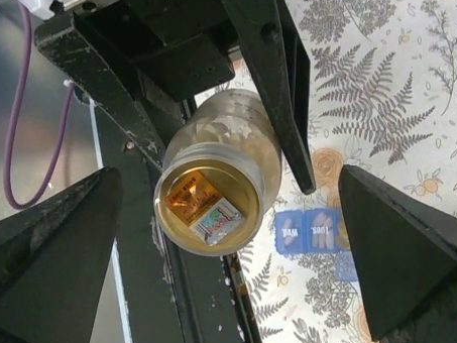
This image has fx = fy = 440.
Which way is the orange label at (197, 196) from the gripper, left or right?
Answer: left
